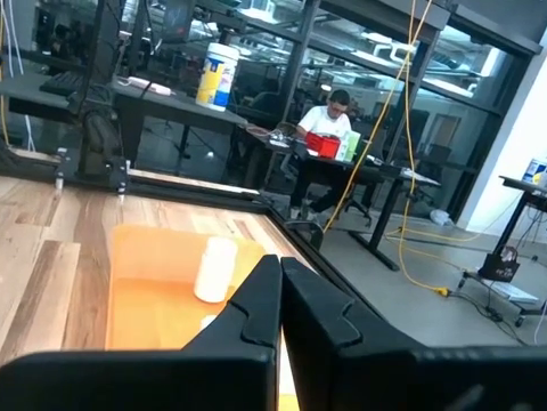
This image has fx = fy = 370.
Query: Compare the depth of the seated person @ (325, 128) and point (543, 90). Which is farther?
Result: point (543, 90)
Query: how far between point (192, 105) and the seated person @ (325, 128)
Report lengths in feet. No need to be exact.
Result: 5
Query: Can you tell how far point (192, 105) is from the camera, in feet? No need to be exact.
Result: 4
Query: What's the distance to point (204, 167) from the camera position, in feet? No need to be exact.
Result: 11
Query: How far does point (288, 19) lie from the point of view of this shot, in feet? No need to be exact.
Result: 11
Query: the depth at point (352, 224), in feet? No need to be exact.
Result: 13
Query: What is the Euclidean distance between point (288, 19) and point (204, 167), in feet? No need to be exact.
Result: 5
Query: Distance of point (459, 330) from the lens, in feet? No need to be exact.
Result: 8
